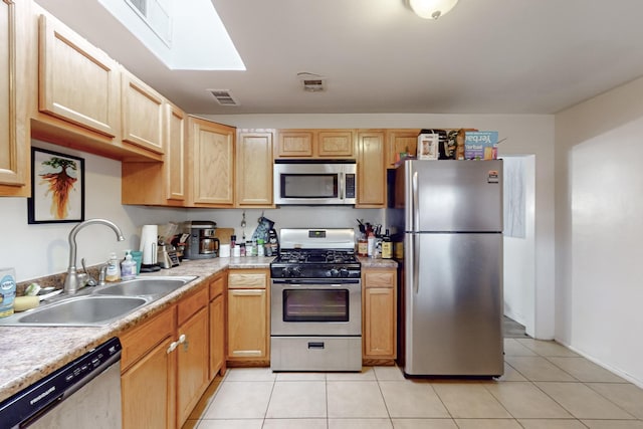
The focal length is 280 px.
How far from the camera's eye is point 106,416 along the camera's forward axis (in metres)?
1.06

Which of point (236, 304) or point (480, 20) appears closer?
point (480, 20)

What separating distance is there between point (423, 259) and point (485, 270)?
50cm

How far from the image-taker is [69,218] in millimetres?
1722

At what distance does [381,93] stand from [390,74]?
348 mm

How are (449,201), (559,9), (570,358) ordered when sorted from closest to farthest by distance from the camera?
(559,9), (449,201), (570,358)

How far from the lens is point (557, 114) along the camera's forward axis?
9.91 feet

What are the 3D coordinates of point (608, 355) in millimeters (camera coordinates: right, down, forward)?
(2482, 1217, 2447)

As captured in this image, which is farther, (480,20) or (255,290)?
(255,290)

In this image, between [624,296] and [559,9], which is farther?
[624,296]

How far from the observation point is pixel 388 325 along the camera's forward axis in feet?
8.15

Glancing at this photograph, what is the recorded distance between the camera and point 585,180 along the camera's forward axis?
8.77ft

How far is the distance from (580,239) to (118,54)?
13.6ft

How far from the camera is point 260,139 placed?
281 centimetres

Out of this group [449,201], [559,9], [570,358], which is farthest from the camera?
[570,358]

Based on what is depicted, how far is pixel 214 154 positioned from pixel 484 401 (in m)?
2.96

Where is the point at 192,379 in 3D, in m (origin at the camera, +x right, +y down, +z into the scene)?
(-0.81, 1.04, 1.78)

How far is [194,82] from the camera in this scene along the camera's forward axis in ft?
7.64

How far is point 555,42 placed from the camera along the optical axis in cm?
180

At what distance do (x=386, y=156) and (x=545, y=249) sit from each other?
6.57ft

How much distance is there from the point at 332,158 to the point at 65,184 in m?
2.02

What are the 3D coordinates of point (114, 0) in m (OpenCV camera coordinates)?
(-1.13, -1.16, 1.53)

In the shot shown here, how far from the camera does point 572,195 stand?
9.24 feet
